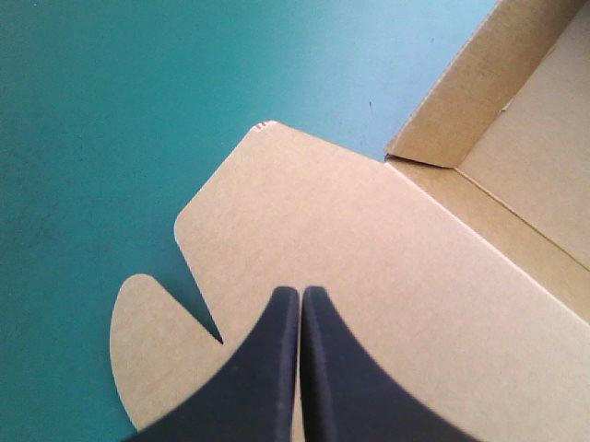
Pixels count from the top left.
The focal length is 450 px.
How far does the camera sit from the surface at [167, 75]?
47.3 centimetres.
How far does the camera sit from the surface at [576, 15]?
34.4 centimetres.
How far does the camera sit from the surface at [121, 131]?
46.0 centimetres.
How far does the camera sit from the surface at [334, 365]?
8.1 centimetres.
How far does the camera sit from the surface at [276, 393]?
7.2 centimetres.
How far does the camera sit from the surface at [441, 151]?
35.3 centimetres.
